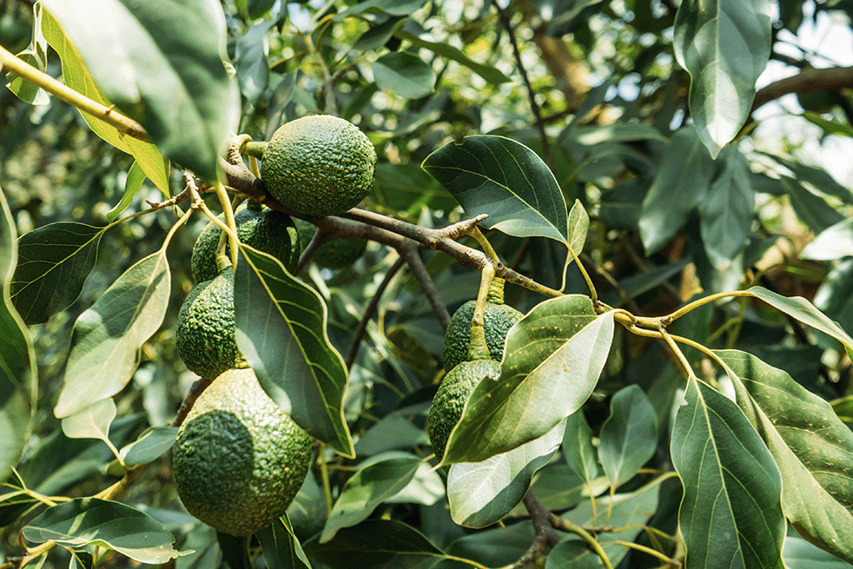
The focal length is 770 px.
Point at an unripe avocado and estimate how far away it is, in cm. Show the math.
Location: (240, 457)
Edges: (237, 369), (240, 533)
Size in the image = √((240 - 237)² + (533 - 369)²) = 164 px
Real size ≈ 9.1 cm
Depth = focal length × real size / size in the image = 770 × 9.1 / 164 = 42.7 cm
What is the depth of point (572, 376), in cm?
40.0
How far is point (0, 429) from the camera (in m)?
0.31
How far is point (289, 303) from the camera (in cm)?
39.3
